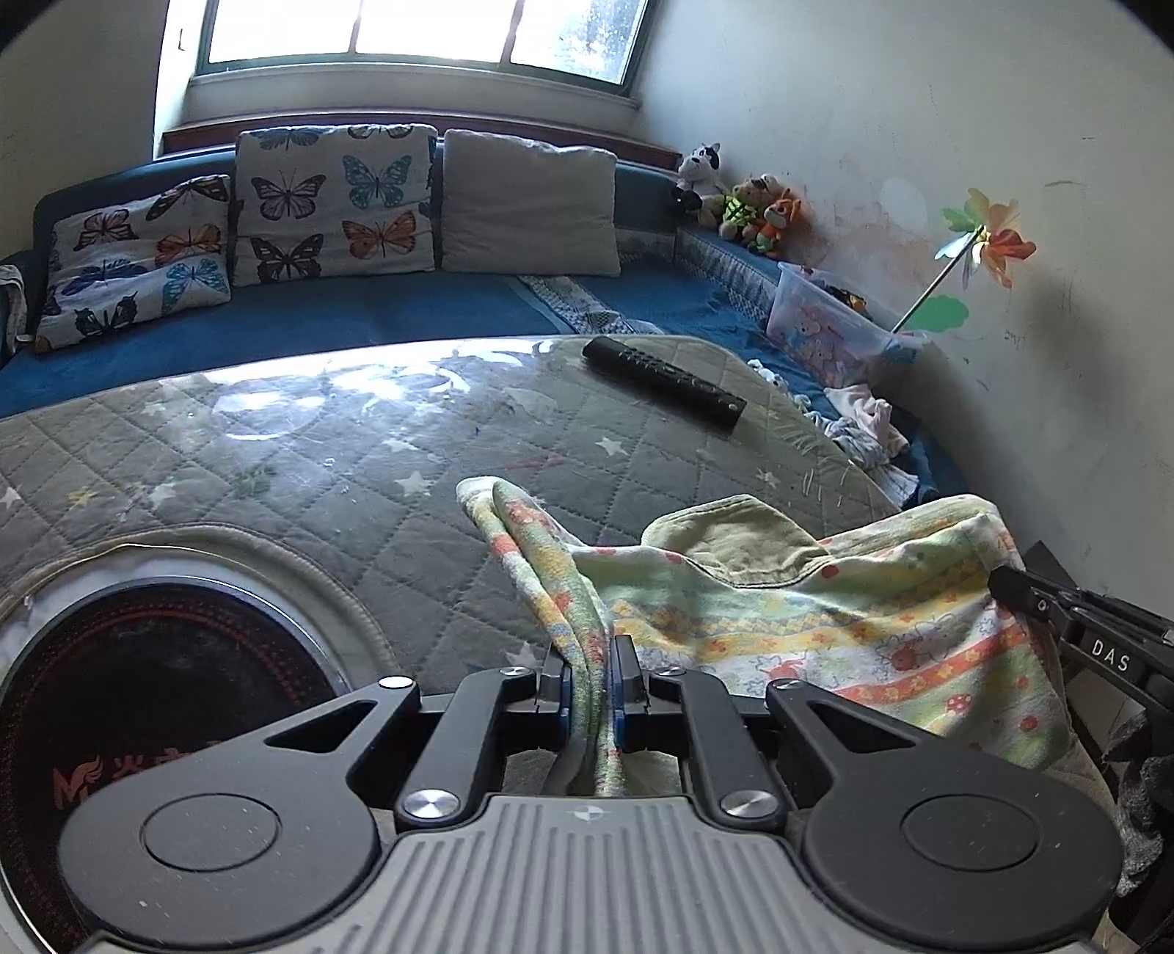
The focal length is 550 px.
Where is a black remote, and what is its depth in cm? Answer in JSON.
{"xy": [605, 352], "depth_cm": 51.5}
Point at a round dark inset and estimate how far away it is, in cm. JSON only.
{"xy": [152, 674], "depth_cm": 20.1}
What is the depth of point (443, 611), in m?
0.279
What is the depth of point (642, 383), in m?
0.511
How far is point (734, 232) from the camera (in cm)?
174.2
